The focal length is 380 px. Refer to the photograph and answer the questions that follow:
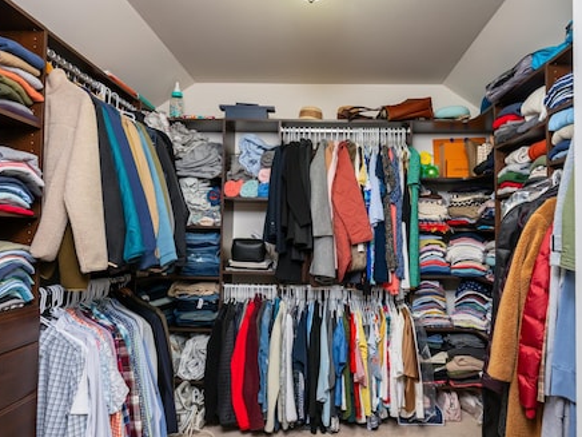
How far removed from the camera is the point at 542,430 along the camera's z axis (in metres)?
1.14

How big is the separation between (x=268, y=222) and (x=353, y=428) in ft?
4.72

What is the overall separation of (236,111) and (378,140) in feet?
3.35

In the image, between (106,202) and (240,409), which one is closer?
(106,202)

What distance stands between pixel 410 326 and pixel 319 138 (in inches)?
57.7

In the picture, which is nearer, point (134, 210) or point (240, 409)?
point (134, 210)

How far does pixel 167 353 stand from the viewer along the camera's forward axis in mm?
2145

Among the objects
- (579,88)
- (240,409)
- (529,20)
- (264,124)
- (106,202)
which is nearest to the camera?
(579,88)

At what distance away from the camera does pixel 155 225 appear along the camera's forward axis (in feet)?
5.97

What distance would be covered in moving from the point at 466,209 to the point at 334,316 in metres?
1.20

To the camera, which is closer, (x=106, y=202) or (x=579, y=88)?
(x=579, y=88)

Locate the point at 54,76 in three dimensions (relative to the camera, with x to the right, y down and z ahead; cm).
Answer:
(-94, -56, 165)

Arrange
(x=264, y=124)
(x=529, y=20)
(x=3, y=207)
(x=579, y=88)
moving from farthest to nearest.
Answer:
(x=264, y=124) → (x=529, y=20) → (x=3, y=207) → (x=579, y=88)

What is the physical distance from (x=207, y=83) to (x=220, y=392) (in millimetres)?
2260

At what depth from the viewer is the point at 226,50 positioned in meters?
2.59

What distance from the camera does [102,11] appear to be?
209 cm

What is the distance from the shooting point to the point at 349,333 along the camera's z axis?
2.40 m

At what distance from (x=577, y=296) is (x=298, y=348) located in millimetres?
1908

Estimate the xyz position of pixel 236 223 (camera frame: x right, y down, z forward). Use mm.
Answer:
(-411, 50, 3032)

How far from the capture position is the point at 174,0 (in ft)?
6.95

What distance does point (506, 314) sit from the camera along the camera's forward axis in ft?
4.26

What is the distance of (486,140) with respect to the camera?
9.03ft

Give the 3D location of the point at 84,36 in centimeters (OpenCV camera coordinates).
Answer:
(-107, -94, 216)
